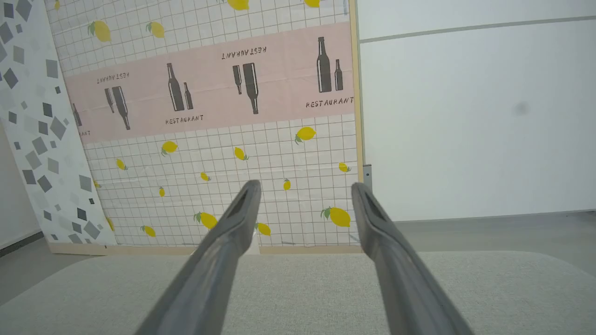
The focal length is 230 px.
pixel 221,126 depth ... 93 cm
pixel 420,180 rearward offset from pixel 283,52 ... 18 cm
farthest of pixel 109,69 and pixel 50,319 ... pixel 109,69
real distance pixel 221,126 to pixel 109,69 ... 55 cm
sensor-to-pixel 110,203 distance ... 113 cm
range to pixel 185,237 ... 111 cm
